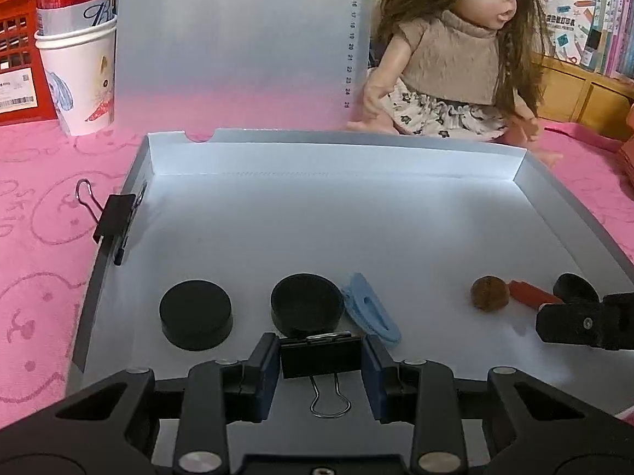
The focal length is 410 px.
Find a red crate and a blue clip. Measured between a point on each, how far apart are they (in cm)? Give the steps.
Red crate: at (7, 25), depth ≈ 26.0 cm
Blue clip: at (366, 309), depth ≈ 18.8 cm
Difference across the image ≈ 40.5 cm
Depth difference = 26.0 - 18.8 = 7.2 cm
Straight-line distance = √(difference across the image² + depth difference²) = √(40.5² + 7.2²) = 41.1 cm
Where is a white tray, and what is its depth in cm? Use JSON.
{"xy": [241, 210], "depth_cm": 24.5}
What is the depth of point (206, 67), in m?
0.315
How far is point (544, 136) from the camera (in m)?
0.439
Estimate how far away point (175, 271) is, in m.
0.203
